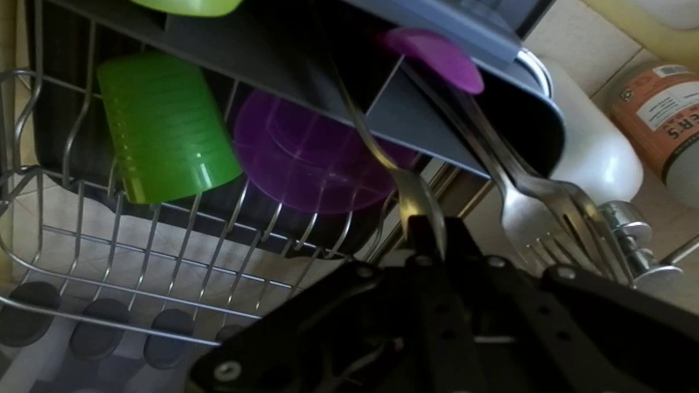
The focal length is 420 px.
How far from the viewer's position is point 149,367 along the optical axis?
1.342 ft

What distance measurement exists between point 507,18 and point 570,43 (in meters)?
0.093

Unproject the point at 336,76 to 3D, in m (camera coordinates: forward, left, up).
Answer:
(0.212, 0.006, 0.060)

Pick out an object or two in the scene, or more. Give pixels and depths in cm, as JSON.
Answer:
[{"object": "soap bottle", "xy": [669, 130], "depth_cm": 29.6}, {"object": "rounded utensil", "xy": [439, 58], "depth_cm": 14.4}, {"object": "dish", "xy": [308, 163], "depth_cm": 34.6}, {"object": "spoon", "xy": [417, 201], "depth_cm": 16.8}, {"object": "cup", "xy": [165, 127], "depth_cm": 25.3}, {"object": "forks", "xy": [526, 215], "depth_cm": 22.4}]

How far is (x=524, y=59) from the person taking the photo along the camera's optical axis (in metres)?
0.218

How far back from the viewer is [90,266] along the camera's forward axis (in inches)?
16.55

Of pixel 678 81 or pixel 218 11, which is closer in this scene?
pixel 218 11

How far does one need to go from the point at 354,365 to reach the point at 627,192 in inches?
9.13

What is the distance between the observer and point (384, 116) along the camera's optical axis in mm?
215

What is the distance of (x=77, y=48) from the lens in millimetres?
287

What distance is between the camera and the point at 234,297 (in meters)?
0.468

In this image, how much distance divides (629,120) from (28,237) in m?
0.536

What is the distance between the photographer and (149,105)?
0.819ft

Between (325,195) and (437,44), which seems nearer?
(437,44)

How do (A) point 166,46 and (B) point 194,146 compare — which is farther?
(B) point 194,146

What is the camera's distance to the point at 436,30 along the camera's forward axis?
192 millimetres

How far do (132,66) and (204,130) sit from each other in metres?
0.053

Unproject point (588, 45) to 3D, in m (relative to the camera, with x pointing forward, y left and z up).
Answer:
(0.337, -0.193, 0.122)
